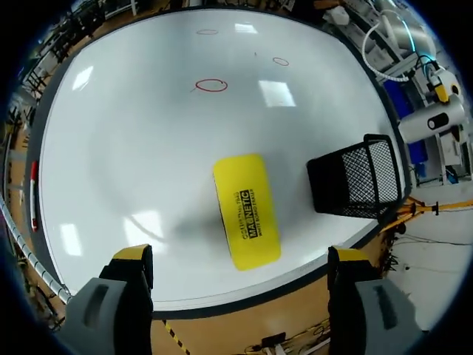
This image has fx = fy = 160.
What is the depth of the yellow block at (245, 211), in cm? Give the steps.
Real size ≈ 4.9 cm
Opposite edges: (221, 216), (272, 206)
Size in pixels = √((272 − 221)² + (216 − 206)²) = 52 px
Depth = focal length × real size / size in pixels = 160 × 4.9 / 52 = 15.1 cm
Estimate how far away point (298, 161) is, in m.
0.189
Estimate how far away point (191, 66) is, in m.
0.174
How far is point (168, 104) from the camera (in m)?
0.162
